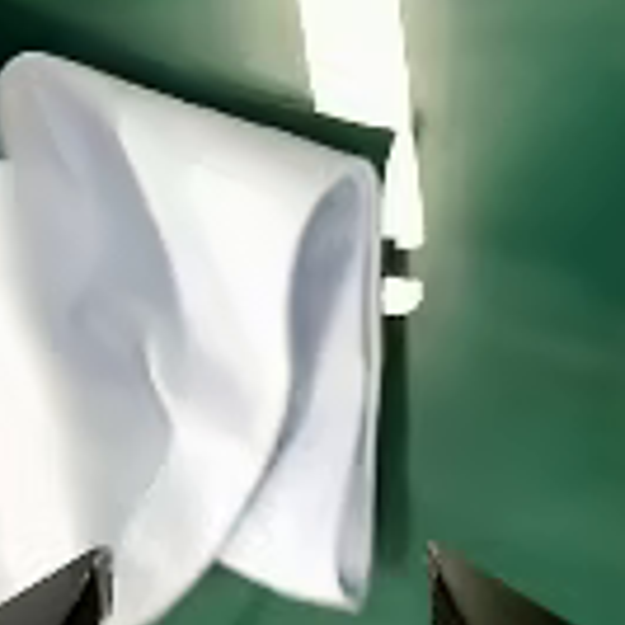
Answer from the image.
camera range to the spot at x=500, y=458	8 inches
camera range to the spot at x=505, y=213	7 inches
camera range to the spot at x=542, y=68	7 inches
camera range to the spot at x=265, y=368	8 inches
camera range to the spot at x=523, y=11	7 inches
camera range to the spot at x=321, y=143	7 inches
